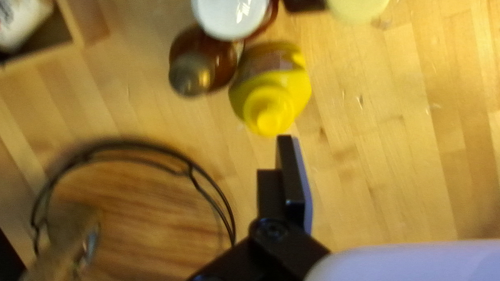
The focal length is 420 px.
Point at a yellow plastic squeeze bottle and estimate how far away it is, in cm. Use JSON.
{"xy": [270, 89], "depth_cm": 32.0}
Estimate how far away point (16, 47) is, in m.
0.42
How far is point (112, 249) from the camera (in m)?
0.52
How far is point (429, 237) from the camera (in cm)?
51.4
